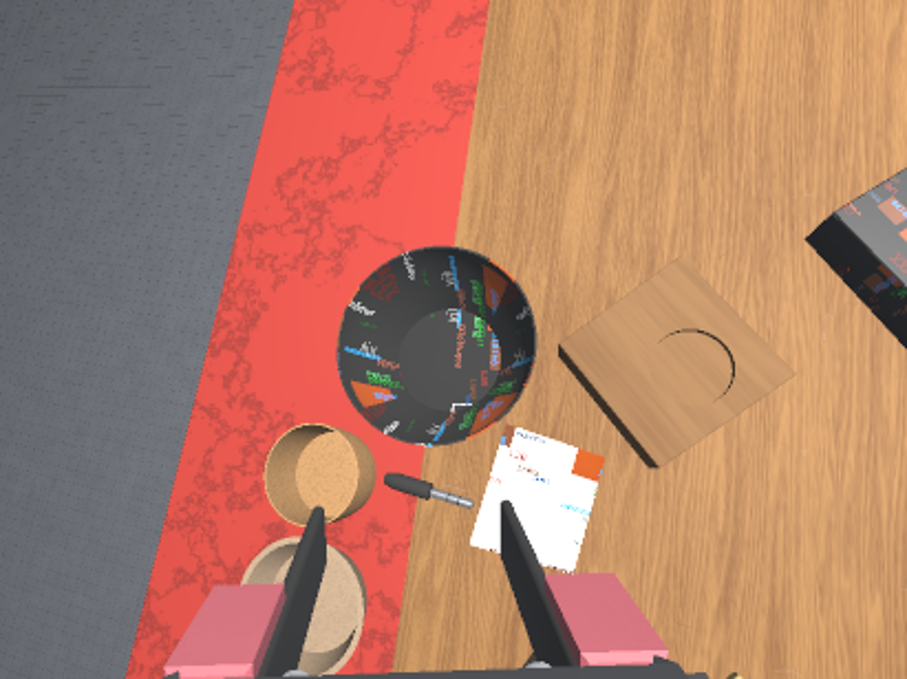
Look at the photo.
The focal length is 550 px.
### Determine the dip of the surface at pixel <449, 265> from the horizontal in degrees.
69

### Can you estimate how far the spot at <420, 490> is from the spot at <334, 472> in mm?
70

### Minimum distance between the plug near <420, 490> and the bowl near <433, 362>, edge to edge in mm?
41

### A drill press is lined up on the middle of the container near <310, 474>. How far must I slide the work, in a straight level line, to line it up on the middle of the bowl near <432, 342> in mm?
118

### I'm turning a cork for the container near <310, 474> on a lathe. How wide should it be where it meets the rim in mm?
65

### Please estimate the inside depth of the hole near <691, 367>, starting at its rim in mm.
6

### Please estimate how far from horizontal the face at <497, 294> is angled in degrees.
65

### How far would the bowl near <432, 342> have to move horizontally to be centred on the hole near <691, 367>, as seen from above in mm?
150

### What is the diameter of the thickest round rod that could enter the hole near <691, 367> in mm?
45

